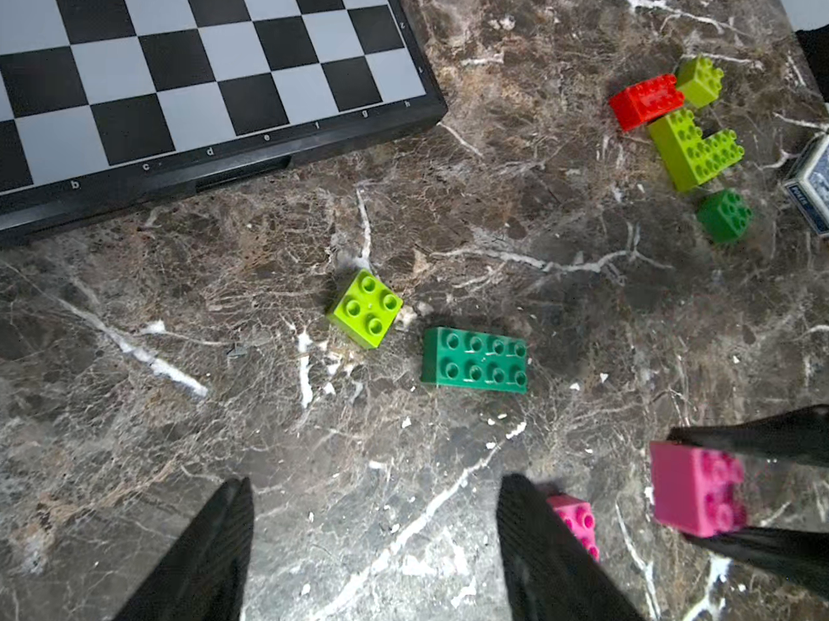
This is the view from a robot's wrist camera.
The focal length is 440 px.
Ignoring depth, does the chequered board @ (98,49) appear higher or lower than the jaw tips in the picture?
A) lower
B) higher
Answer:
B
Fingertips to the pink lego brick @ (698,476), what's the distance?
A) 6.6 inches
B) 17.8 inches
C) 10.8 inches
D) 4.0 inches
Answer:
A
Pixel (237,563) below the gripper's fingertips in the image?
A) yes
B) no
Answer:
A
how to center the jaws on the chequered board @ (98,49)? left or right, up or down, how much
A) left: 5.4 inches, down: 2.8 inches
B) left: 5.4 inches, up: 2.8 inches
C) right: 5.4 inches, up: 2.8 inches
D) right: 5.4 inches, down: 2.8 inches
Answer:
B
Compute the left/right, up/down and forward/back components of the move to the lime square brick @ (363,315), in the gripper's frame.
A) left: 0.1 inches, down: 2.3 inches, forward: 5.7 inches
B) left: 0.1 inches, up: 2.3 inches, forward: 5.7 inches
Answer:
A
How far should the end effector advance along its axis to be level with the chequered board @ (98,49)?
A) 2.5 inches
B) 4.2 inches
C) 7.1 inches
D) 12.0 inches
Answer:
C
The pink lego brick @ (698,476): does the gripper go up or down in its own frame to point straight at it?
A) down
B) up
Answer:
A
